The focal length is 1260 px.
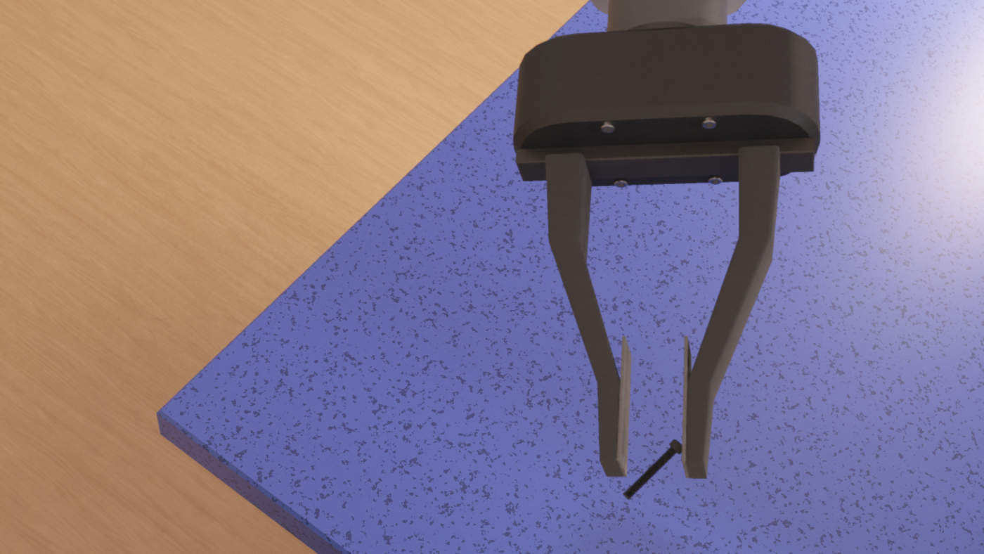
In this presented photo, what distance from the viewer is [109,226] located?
1.760 meters

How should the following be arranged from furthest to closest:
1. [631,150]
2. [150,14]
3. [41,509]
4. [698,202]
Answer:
1. [150,14]
2. [41,509]
3. [698,202]
4. [631,150]

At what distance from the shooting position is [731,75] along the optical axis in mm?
418

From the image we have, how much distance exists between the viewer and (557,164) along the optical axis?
0.434 meters

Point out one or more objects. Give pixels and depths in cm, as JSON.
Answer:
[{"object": "bolt", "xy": [654, 468], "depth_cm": 39.0}]

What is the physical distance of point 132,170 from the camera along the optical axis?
5.973 feet

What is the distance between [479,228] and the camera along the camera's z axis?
31.65 inches

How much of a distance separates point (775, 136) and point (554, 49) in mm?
82

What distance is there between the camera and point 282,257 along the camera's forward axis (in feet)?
5.794

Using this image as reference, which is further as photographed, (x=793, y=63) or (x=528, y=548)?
(x=528, y=548)

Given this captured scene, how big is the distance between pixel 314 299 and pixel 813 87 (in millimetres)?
404

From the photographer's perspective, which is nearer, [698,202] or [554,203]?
[554,203]

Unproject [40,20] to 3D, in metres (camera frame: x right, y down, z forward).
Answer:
(-0.707, -0.401, 1.965)

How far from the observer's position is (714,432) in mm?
739

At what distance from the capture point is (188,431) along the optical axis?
69.7 cm

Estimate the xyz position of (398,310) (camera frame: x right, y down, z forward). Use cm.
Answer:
(-5.6, 2.0, 76.1)

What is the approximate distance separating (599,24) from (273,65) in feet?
3.731

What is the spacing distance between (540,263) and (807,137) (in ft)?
1.249
